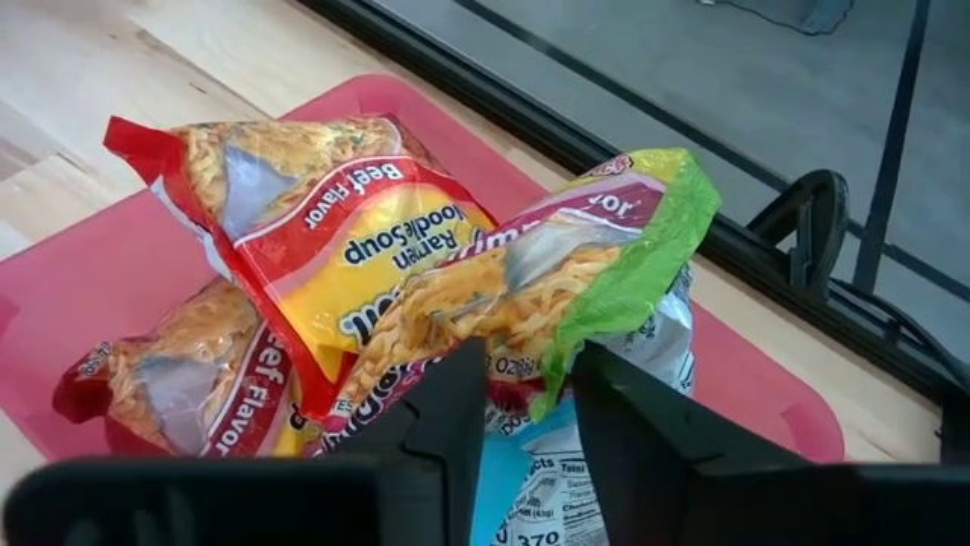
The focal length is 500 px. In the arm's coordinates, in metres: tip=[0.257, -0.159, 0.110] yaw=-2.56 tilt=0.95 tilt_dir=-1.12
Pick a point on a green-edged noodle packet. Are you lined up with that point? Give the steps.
Green-edged noodle packet: at (608, 260)
Going straight down, the gripper lands at: (533, 358)
Error right in the picture ≈ 0.015 m
Error up in the picture ≈ 0.020 m
Picture right, in the arm's axes = (cos(yaw), sin(yaw)) = (cos(-2.56), sin(-2.56)) = (-0.836, -0.549)
Picture up, in the arm's axes = (-sin(yaw), cos(yaw)) = (0.549, -0.836)
Move = error right × picture right + error up × picture up = 0.015 × (-0.836, -0.549) + 0.020 × (0.549, -0.836) = (-0.002, -0.025) m
Target = tip + move = (0.257, -0.159) + (-0.002, -0.025) = (0.255, -0.184) m
Distance to move = √((-0.002)² + (-0.025)²) = 0.025 m
Lined up (within 0.02 m)? 0.025 ≥ 0.02, so no
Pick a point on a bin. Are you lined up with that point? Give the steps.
Bin: at (91, 273)
Going straight down, the gripper lands at: (533, 358)
Error right in the picture ≈ -0.139 m
Error up in the picture ≈ 0.049 m
Picture right, in the arm's axes = (cos(yaw), sin(yaw)) = (cos(-2.56), sin(-2.56)) = (-0.836, -0.549)
Picture up, in the arm's axes = (-sin(yaw), cos(yaw)) = (0.549, -0.836)
Move = error right × picture right + error up × picture up = -0.139 × (-0.836, -0.549) + 0.049 × (0.549, -0.836) = (0.143, 0.035) m
Target = tip + move = (0.257, -0.159) + (0.143, 0.035) = (0.400, -0.124) m
Distance to move = √(0.143² + 0.035²) = 0.147 m
Lined up (within 0.02 m)? 0.147 ≥ 0.02, so no
